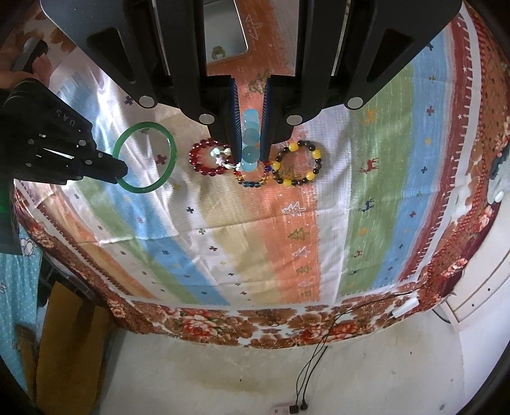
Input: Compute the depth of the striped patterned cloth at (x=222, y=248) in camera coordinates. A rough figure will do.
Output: 0.43 m
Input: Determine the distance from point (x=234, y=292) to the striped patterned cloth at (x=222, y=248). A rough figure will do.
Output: 0.23 m
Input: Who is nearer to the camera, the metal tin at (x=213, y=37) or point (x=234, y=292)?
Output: the metal tin at (x=213, y=37)
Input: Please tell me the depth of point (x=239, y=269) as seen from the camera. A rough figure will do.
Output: 0.48 m
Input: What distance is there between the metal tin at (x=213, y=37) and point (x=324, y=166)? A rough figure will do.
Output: 0.25 m
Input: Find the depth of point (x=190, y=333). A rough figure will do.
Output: 0.80 m
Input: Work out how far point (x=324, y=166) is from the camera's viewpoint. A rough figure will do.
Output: 0.29 m
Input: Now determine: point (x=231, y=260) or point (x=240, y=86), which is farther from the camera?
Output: point (x=231, y=260)
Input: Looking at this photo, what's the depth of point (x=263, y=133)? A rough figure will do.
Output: 0.09 m
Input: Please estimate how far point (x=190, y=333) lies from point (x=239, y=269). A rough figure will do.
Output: 0.64 m
